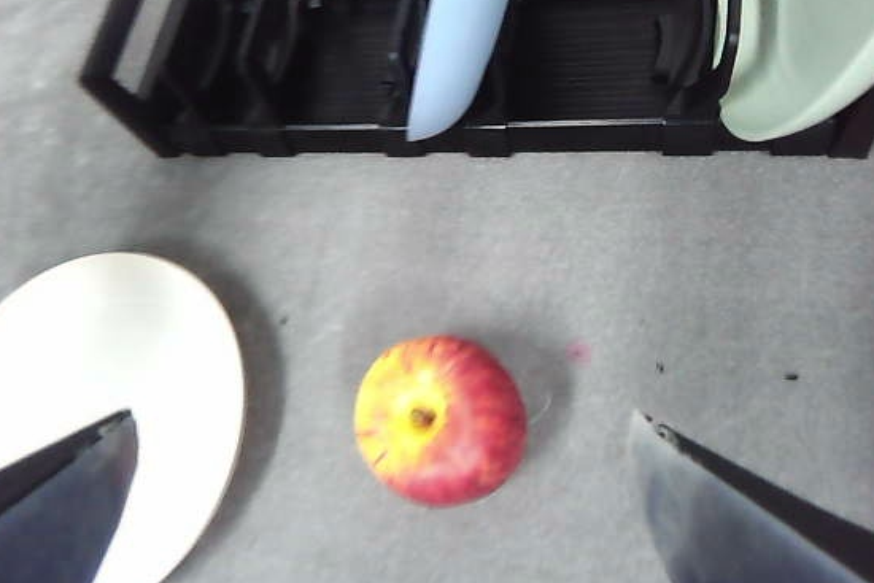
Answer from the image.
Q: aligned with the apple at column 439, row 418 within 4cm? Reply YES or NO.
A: NO.
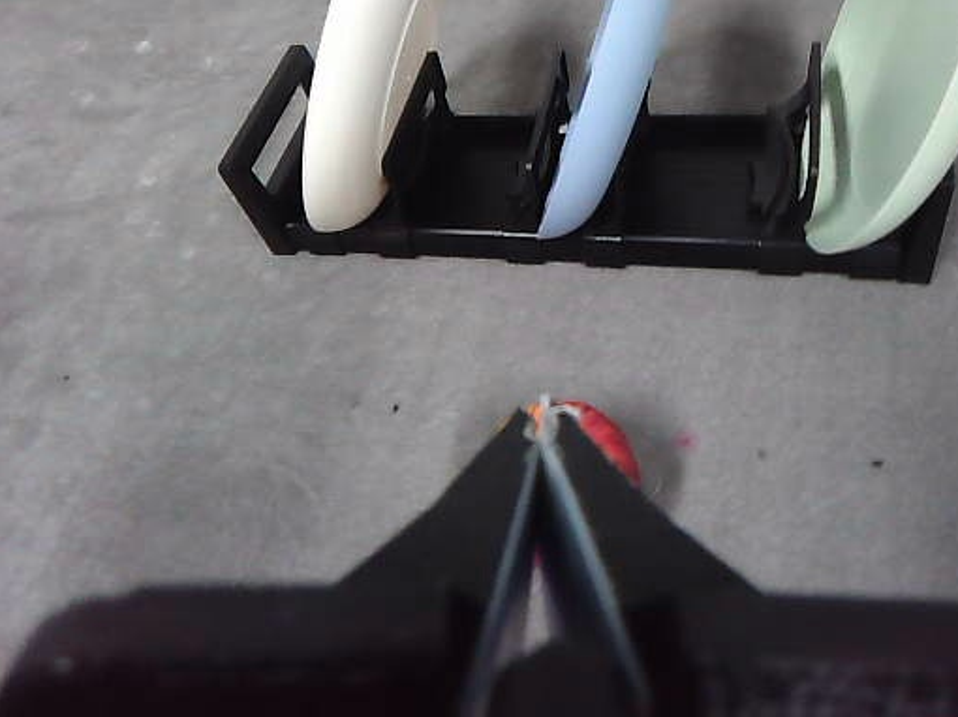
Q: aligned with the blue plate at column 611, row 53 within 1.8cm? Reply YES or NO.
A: NO.
